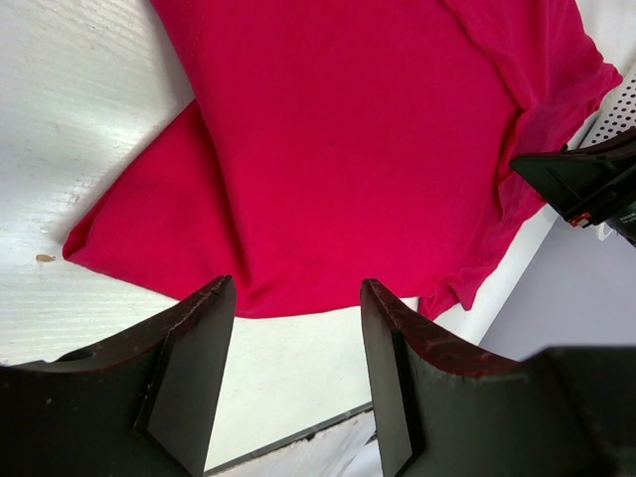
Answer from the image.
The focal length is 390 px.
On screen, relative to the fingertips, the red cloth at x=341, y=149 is higher.
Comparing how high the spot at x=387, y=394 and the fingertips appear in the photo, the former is lower.
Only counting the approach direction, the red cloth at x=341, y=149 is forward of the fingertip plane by 12.6 centimeters.
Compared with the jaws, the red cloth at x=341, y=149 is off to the right.
